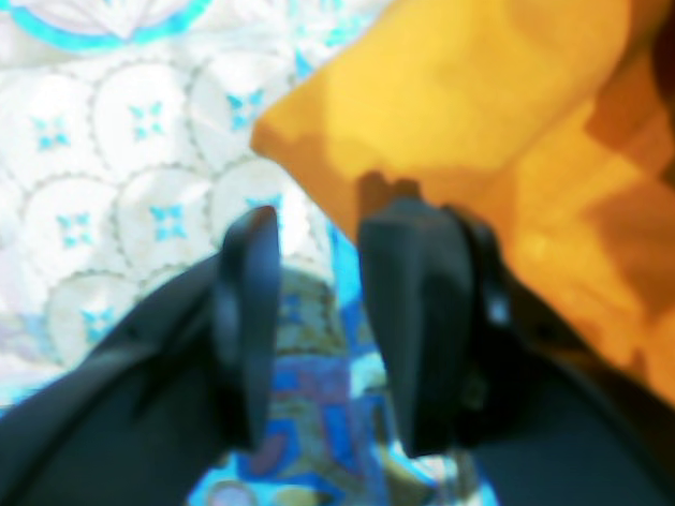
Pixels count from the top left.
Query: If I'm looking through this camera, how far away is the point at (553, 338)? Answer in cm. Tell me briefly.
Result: The distance between the lens and the point at (553, 338) is 8.4 cm.
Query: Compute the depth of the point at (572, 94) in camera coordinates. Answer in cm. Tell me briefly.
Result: Along the camera's viewing axis, the point at (572, 94) is 14.9 cm out.
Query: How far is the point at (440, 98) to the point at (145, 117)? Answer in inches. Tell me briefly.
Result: The distance separating the point at (440, 98) and the point at (145, 117) is roughly 3.2 in.
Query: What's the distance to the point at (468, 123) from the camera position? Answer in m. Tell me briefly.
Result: From the lens, the point at (468, 123) is about 0.152 m away.
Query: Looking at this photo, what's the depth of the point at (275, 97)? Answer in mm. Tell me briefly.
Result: Seen from the camera, the point at (275, 97) lies at a depth of 162 mm.
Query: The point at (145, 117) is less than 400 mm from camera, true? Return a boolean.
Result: True
